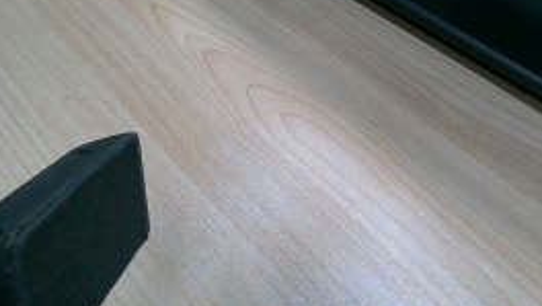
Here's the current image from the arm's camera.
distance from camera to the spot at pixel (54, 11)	30.6 cm
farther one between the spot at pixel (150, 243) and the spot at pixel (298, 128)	The spot at pixel (298, 128)
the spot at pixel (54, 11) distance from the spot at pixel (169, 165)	16.1 cm
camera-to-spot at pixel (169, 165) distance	22.3 cm
